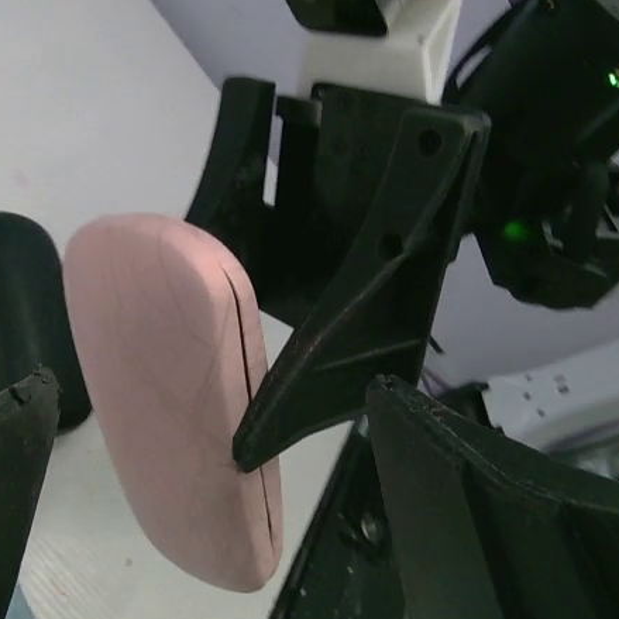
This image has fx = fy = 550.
**Question:** Going 0.028 m along the direction the fingers point: short of the pink case near (164, 312) still?
**Answer:** No

**Question:** Relative to my gripper, is the pink case near (164, 312) on the left or the right?
**Answer:** left

